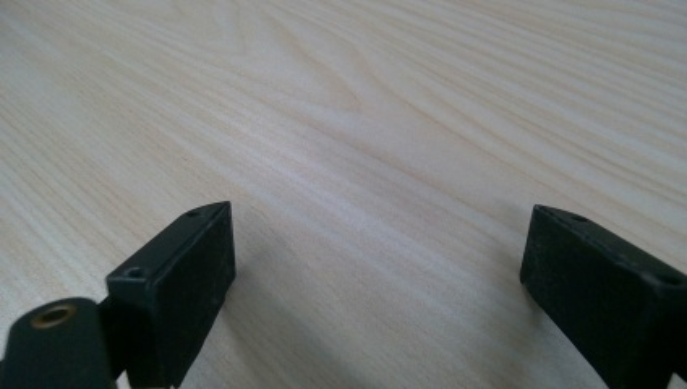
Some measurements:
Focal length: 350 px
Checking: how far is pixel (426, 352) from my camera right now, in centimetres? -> 9.3 centimetres
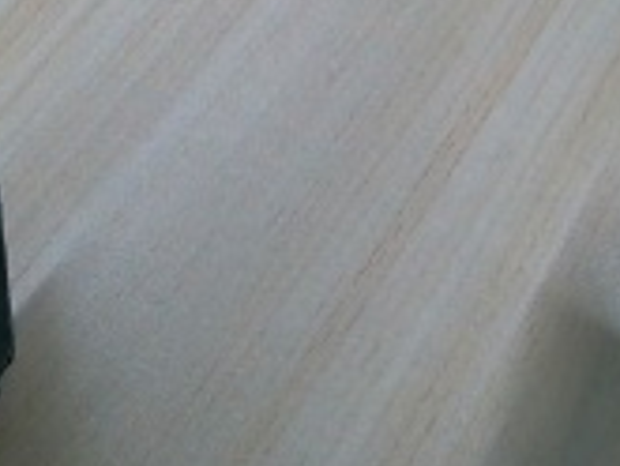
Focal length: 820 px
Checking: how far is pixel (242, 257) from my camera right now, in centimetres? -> 11.0 centimetres
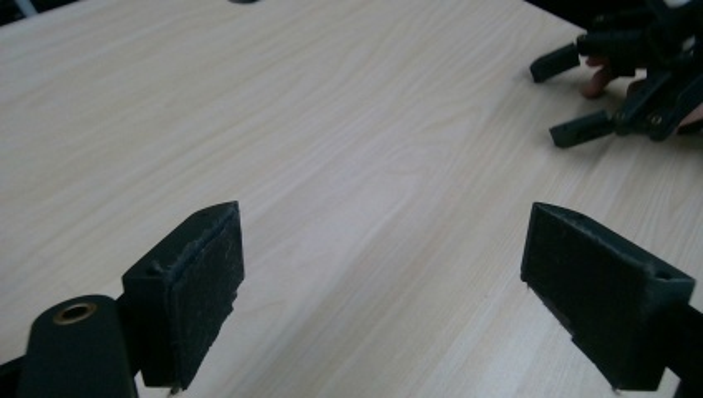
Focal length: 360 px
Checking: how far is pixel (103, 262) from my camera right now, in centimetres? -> 21.6 centimetres
